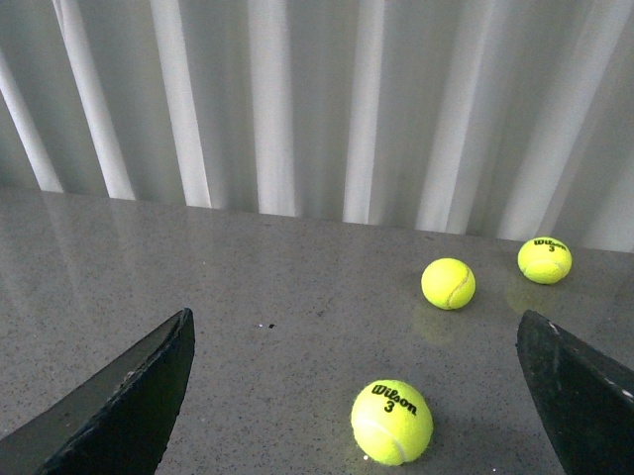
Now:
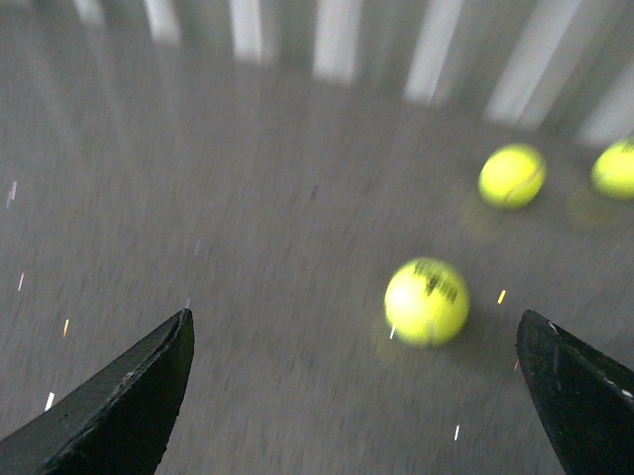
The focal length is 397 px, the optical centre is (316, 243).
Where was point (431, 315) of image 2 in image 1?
[397, 432]
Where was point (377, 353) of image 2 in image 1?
out of view
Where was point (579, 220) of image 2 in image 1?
[517, 310]
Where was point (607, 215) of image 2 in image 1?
[541, 301]
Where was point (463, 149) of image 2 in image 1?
[403, 261]
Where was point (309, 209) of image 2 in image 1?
[268, 342]
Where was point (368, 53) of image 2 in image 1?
[305, 191]
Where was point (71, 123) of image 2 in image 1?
[28, 291]
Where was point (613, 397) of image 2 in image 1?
on the gripper
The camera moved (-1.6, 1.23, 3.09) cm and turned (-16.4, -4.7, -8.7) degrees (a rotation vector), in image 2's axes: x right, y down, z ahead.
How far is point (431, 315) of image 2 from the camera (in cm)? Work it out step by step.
Same point in image 1: (397, 432)
Lens distortion: small
Corrected for the turn = (397, 432) rotated by (16.4, 4.7, 8.7) degrees = (403, 320)
Shift in x = 403 − 431 = -28 px
Pixels from centre = 403 − 316 = 87 px
Depth = (focal length × move right − pixels from centre × move ahead) ÷ shift = (397 × (-1.6) − 87 × 3.09) ÷ (-28) = (-635.2 − 268.83) ÷ (-28) = -904.03 ÷ (-28) = 32.3 cm
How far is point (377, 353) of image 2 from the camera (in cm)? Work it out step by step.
Same point in image 1: out of view, so can't triangulate
Estimated depth ≈ 34.3 cm
